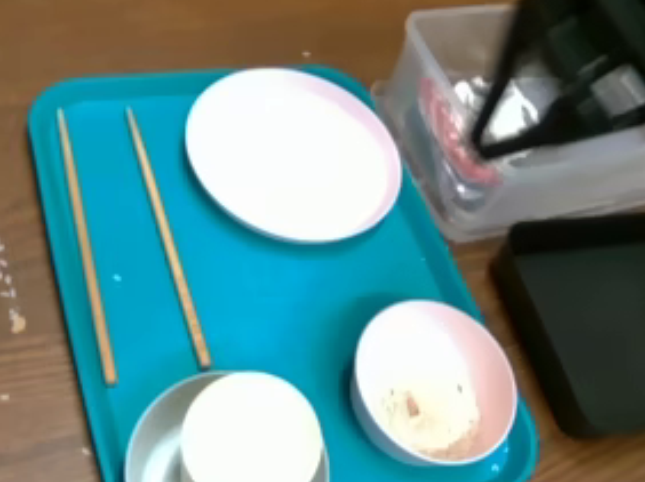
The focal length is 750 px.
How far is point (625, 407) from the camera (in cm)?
60.1
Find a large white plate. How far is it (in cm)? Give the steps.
Location: (289, 145)
Edge pixels: (193, 105), (391, 204)
Size in pixels = √((391 - 193)² + (204 - 105)²) = 221 px
True size ≈ 18.5 cm
Distance from the camera = focal length · true size / size in pixels = 750 · 18.5 / 221 = 62.8 cm
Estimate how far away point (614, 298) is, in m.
0.664
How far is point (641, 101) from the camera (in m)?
0.303
